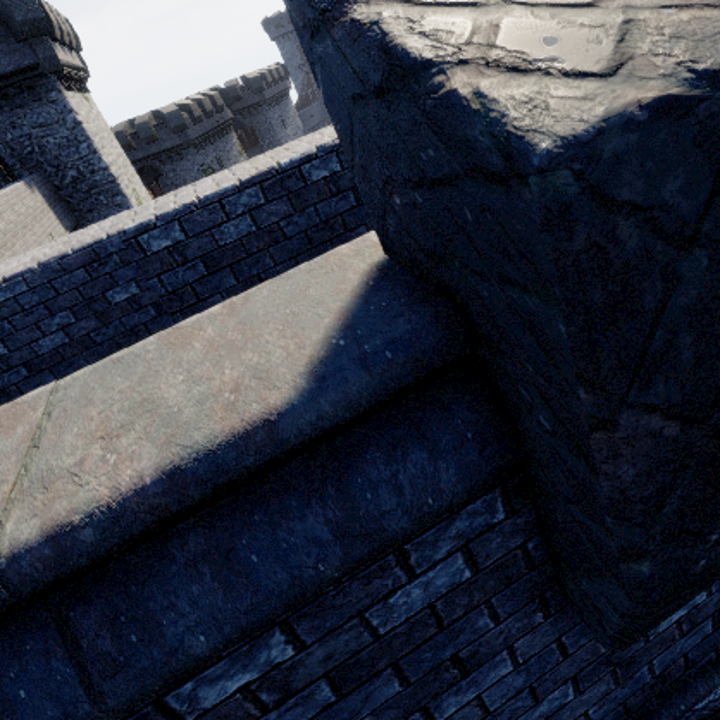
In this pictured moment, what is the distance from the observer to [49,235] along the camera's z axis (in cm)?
2266

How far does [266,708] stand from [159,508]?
32.4 inches

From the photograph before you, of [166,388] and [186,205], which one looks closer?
[166,388]

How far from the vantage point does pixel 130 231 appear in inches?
192

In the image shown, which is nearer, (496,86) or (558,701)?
(496,86)

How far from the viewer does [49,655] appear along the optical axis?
1515 millimetres

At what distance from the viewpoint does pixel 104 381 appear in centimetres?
204

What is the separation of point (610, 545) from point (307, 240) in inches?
176

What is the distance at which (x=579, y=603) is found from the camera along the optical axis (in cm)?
189

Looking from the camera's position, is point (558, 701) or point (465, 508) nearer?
point (465, 508)

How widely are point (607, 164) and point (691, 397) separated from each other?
22.2 inches

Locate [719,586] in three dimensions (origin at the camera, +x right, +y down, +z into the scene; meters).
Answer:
(1.69, 1.06, 2.47)

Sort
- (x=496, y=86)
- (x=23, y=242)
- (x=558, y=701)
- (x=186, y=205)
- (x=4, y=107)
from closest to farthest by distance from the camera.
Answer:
1. (x=496, y=86)
2. (x=558, y=701)
3. (x=186, y=205)
4. (x=23, y=242)
5. (x=4, y=107)

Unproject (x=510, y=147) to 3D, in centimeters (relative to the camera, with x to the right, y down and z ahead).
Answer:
(25, -35, 86)

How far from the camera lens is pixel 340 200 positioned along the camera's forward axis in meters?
5.25

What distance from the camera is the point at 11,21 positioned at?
2340 cm

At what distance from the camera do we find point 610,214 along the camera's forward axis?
847mm

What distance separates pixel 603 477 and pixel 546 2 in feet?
3.33

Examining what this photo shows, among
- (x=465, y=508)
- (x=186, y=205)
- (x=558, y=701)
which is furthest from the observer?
(x=186, y=205)

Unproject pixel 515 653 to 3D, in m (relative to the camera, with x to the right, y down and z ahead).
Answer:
(0.61, 1.12, 2.14)

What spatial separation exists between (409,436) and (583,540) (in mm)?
555

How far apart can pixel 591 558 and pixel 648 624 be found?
397 mm

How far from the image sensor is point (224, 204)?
16.4ft
